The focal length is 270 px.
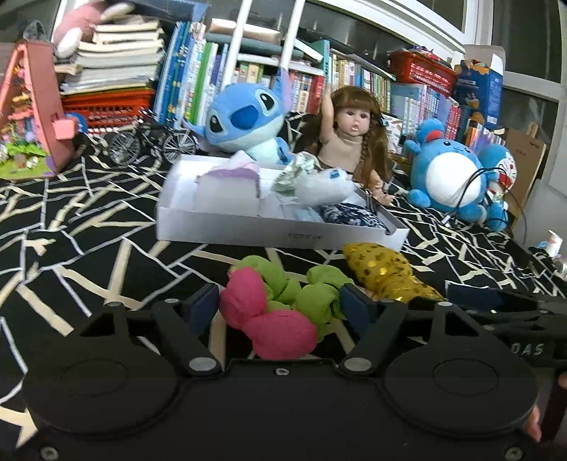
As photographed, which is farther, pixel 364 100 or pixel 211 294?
pixel 364 100

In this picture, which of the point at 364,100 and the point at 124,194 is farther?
the point at 364,100

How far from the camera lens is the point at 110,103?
0.402 metres

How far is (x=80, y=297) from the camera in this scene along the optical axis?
0.151m

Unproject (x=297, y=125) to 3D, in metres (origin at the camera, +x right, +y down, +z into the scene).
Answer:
(0.036, -0.221, 0.562)

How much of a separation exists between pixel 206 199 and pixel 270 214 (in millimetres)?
86

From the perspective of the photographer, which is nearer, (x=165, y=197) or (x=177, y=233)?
(x=177, y=233)

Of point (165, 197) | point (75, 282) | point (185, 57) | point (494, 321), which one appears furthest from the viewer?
point (185, 57)

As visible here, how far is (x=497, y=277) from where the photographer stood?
1.061 feet

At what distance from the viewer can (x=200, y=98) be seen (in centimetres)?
49.8

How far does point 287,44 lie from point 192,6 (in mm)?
217

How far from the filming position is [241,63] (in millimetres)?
499

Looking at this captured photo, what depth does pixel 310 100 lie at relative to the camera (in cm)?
57.0

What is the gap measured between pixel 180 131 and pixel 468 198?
0.647 metres

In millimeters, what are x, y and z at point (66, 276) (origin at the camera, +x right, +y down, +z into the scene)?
(-177, 43, 162)

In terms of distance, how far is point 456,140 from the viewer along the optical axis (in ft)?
2.312

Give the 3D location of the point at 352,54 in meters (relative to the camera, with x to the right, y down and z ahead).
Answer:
(0.181, -0.437, 0.561)

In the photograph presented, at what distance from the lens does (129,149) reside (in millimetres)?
424

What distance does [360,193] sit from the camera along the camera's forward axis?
44.2 cm

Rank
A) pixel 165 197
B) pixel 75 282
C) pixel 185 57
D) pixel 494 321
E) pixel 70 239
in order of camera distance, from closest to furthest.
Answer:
pixel 494 321 → pixel 75 282 → pixel 70 239 → pixel 165 197 → pixel 185 57

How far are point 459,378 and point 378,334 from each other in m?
0.031

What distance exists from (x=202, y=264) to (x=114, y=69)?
1.459 feet
